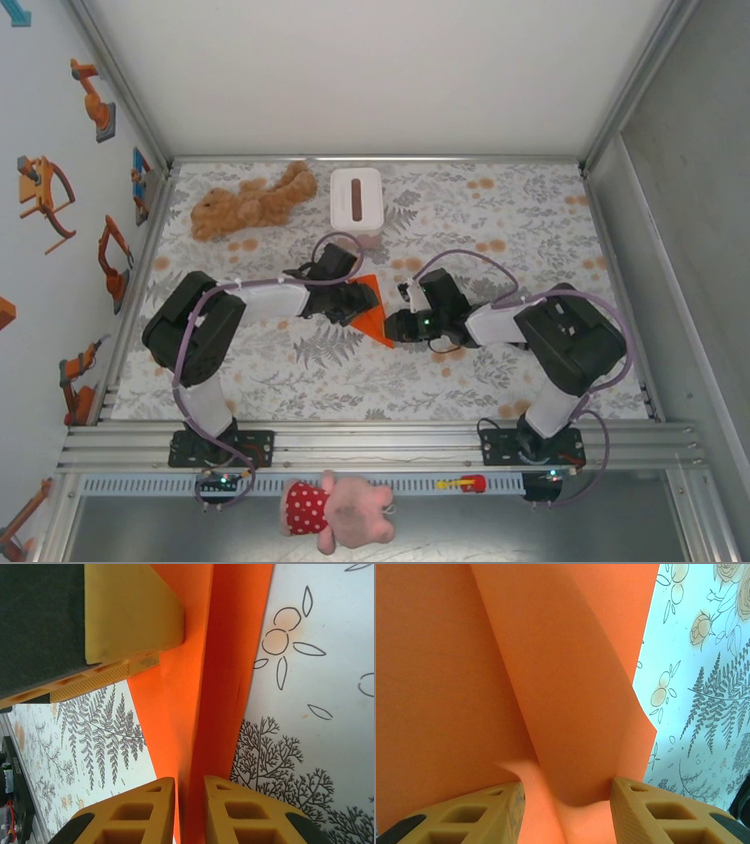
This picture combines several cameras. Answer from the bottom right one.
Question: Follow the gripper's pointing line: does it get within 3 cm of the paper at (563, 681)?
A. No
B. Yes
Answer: A

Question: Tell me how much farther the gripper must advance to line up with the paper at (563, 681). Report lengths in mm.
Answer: 8 mm

